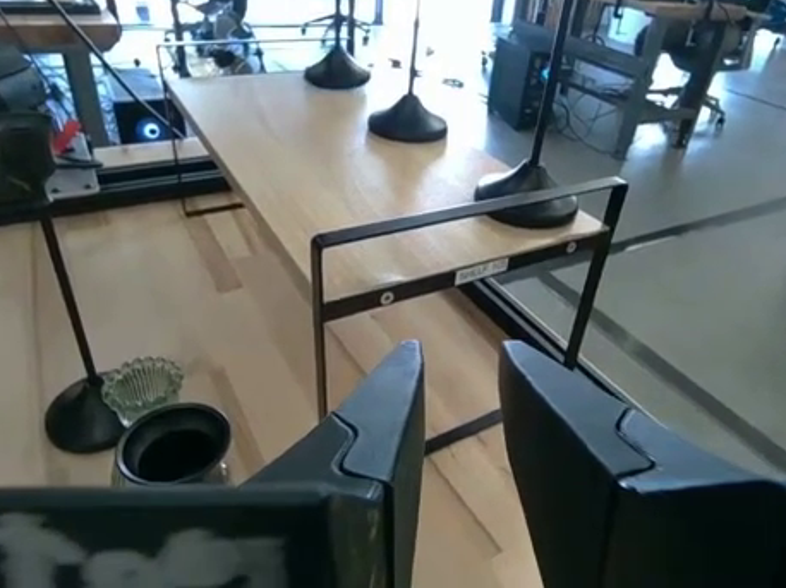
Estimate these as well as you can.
Input: State the gripper-frame displacement from the fingertips to the black cup at pixel column 172, row 448. No need to be exact. Use a full sentence.
Output: Relative to the jaws and in their own frame, the black cup at pixel column 172, row 448 is 0.09 m to the left, 0.06 m down and 0.05 m forward.
